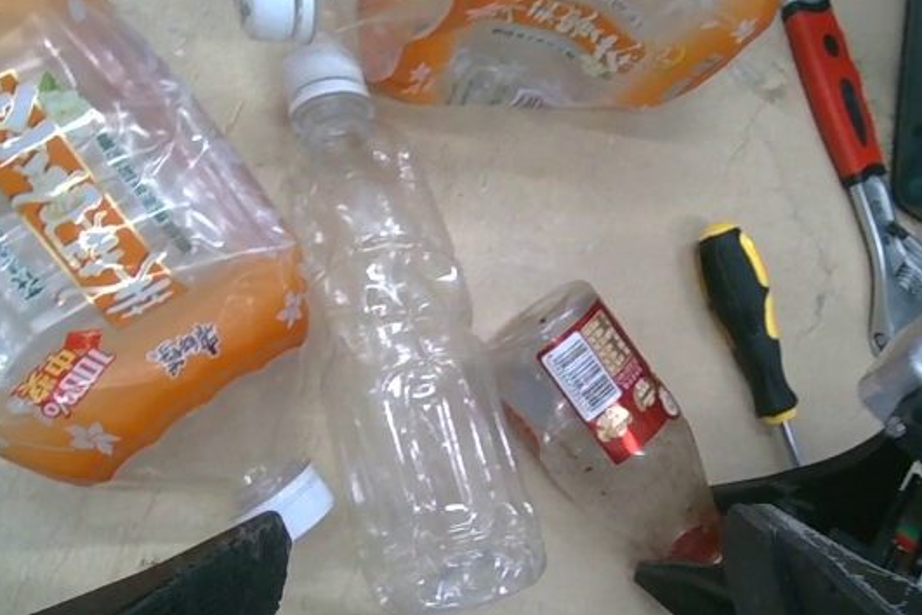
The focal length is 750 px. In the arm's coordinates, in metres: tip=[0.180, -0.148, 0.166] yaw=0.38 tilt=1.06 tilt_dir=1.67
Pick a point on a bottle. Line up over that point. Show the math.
Bottle: at (447, 520)
Going straight down, the gripper lands at: (387, 515)
Offset right in the picture ≈ 0.018 m
Offset up in the picture ≈ -0.002 m
Picture right, in the arm's axes = (cos(yaw), sin(yaw)) = (cos(0.38), sin(0.38)) = (0.929, 0.371)
Picture up, in the arm's axes = (-sin(yaw), cos(yaw)) = (-0.371, 0.929)
Move = offset right * picture right + offset up * picture up = 0.018 * (0.929, 0.371) + (-0.002) * (-0.371, 0.929) = (0.017, 0.005) m
Target = tip + move = (0.180, -0.148) + (0.017, 0.005) = (0.197, -0.143) m
Length of the move = sqrt(0.017^2 + 0.005^2) = 0.018 m
Lined up before moving (within 0.02 m)? 0.018 < 0.02, so yes
